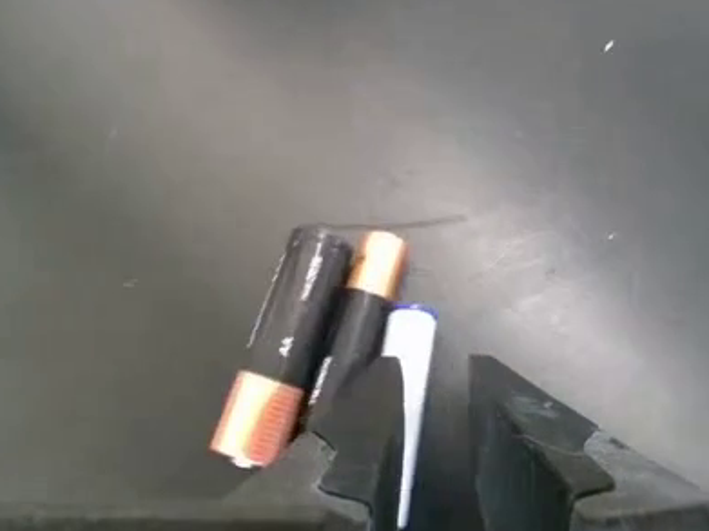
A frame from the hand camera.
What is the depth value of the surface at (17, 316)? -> 13.9 cm
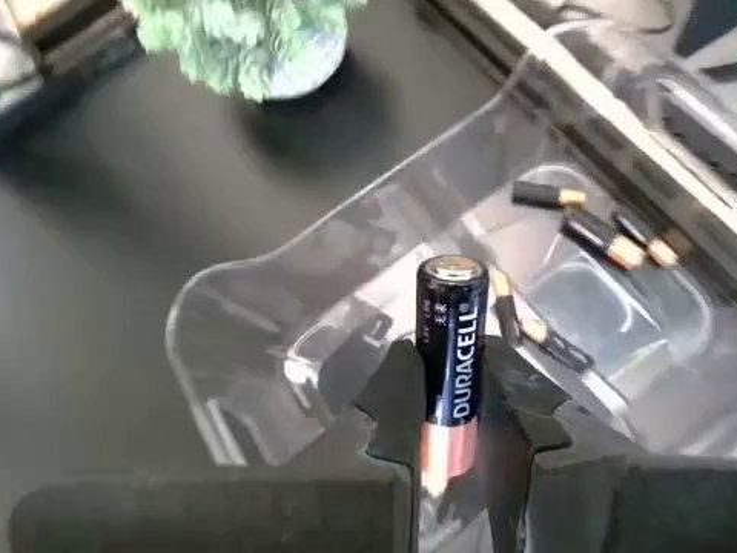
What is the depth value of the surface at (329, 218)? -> 25.1 cm
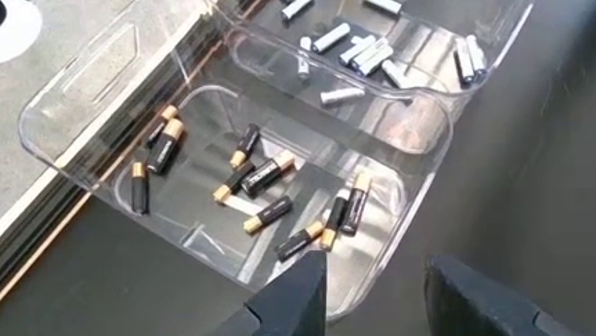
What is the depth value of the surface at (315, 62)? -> 44.6 cm
